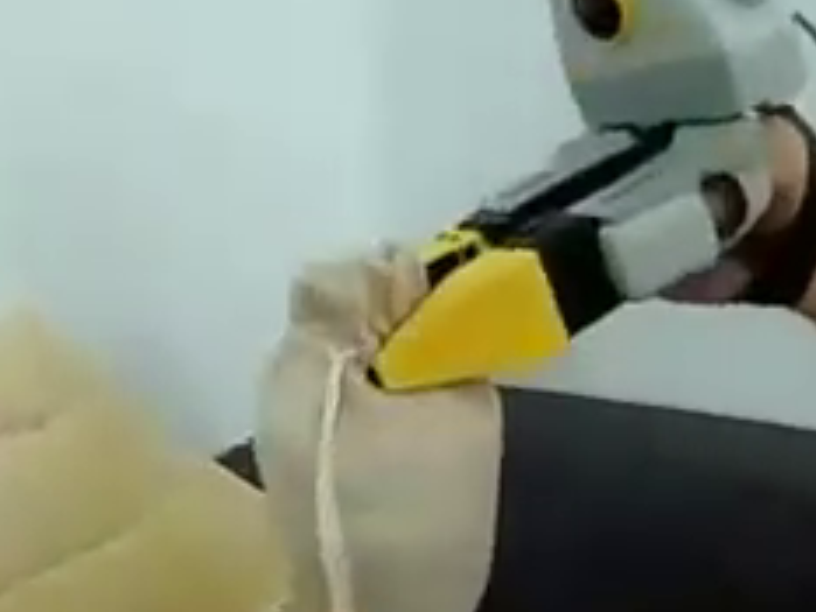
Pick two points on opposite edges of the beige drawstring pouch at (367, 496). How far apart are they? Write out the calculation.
Real size: about 5.9 cm
Endpoints: (274, 515), (497, 470)
Apparent size = sqrt((497 - 274)^2 + (515 - 470)^2) = 227 px
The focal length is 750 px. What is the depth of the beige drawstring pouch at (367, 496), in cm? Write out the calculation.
Depth = focal length * real size / apparent size = 750 * 5.9 / 227 = 19.5 cm
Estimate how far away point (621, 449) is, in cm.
49.9
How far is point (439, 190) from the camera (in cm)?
64.0
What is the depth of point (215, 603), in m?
0.328
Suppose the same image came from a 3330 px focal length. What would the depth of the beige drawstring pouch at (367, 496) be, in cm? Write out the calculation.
Depth = focal length * real size / apparent size = 3330 * 5.9 / 227 = 86.6 cm
